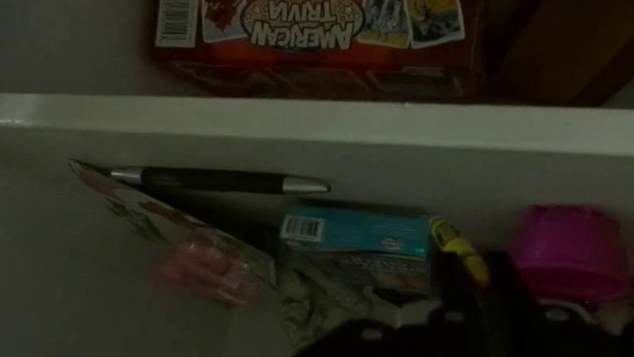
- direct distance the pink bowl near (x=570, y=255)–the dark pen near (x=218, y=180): 18.8 centimeters
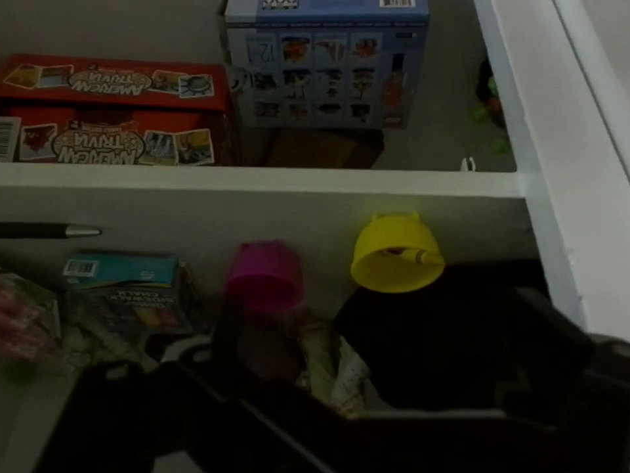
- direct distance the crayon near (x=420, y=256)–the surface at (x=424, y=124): 35.5 centimeters
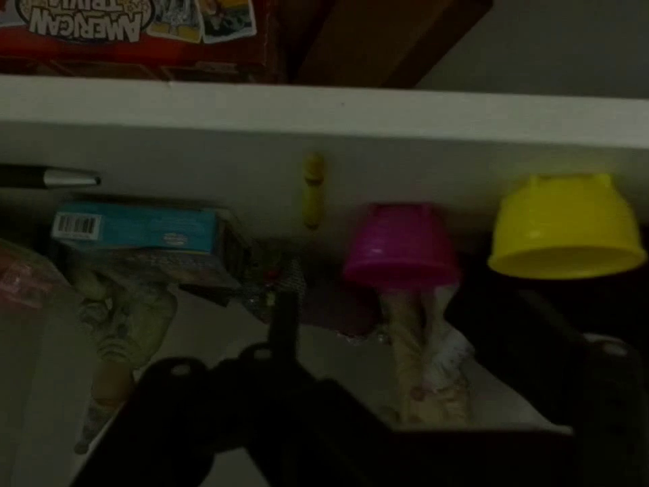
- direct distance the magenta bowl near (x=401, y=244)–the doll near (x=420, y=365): 13.0 centimeters
